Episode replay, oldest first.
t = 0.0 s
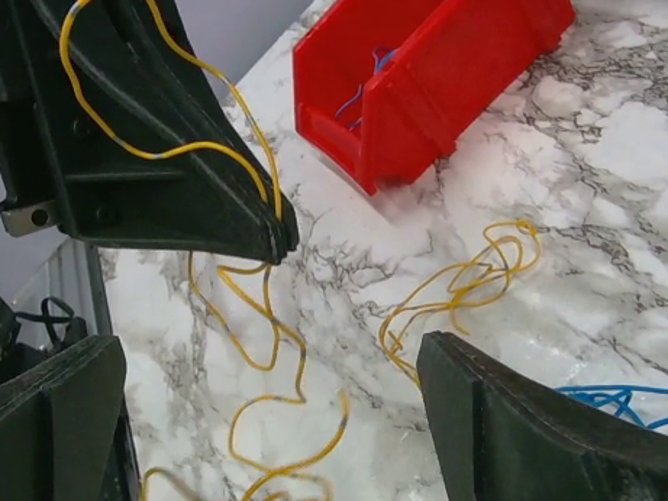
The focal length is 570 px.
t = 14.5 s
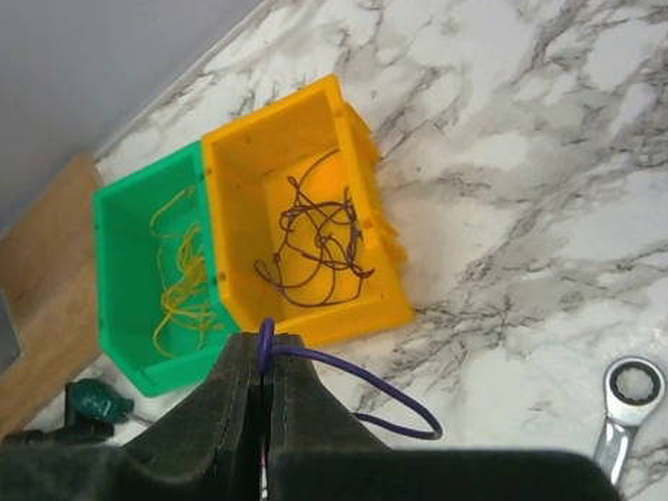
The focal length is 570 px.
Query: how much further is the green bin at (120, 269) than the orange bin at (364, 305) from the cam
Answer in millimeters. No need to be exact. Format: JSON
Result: {"estimate_mm": 86}
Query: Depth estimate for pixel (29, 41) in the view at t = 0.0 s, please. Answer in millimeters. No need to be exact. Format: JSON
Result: {"estimate_mm": 167}
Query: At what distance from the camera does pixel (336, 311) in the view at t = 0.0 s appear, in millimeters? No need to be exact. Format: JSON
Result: {"estimate_mm": 356}
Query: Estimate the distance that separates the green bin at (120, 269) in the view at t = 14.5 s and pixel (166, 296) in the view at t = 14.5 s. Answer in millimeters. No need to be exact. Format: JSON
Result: {"estimate_mm": 51}
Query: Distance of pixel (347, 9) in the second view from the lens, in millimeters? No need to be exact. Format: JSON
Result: {"estimate_mm": 530}
